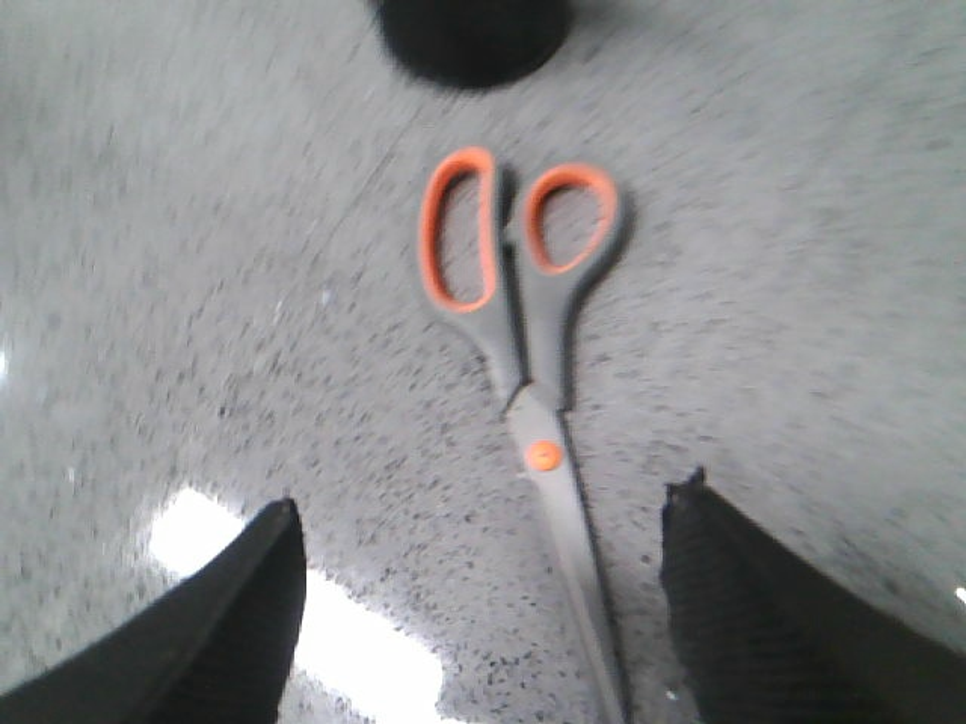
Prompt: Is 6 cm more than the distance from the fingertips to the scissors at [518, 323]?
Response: no

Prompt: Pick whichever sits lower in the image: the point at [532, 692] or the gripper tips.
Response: the point at [532, 692]

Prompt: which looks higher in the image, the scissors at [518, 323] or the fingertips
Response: the scissors at [518, 323]

